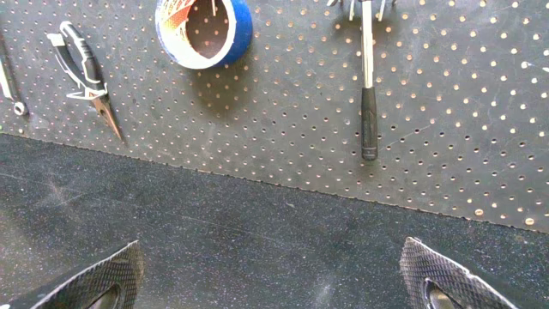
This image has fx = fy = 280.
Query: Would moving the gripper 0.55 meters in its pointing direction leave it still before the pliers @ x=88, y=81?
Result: no
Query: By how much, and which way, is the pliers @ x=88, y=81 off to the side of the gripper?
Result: I'd say 0.276 meters left.
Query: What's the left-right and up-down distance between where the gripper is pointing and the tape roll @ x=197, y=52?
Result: I'd say 0.101 meters left and 0.022 meters up.
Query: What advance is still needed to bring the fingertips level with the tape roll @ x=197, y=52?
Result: The tape roll @ x=197, y=52: 0.298 meters.
